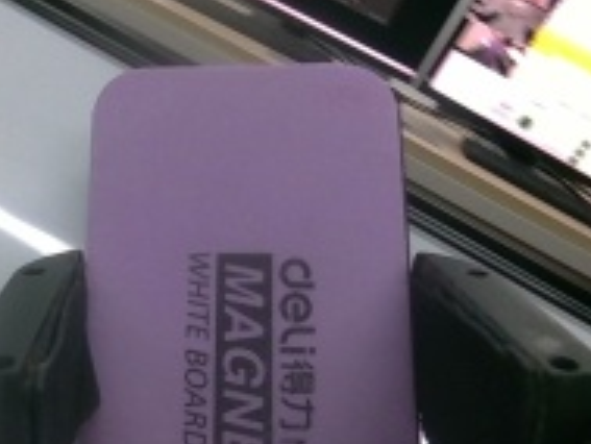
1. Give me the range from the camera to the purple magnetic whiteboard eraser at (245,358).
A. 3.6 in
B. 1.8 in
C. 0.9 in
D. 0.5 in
A. 3.6 in
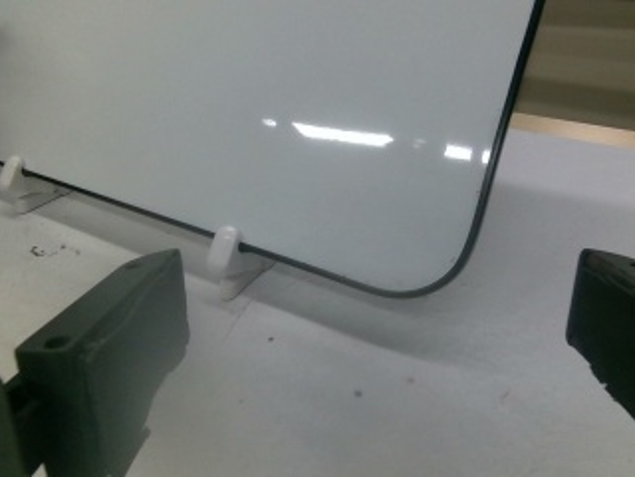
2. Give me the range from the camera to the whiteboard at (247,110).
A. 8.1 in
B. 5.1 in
A. 8.1 in
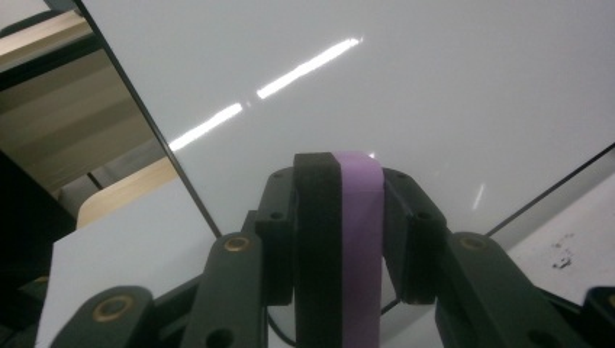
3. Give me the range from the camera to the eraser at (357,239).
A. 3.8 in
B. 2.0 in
A. 3.8 in
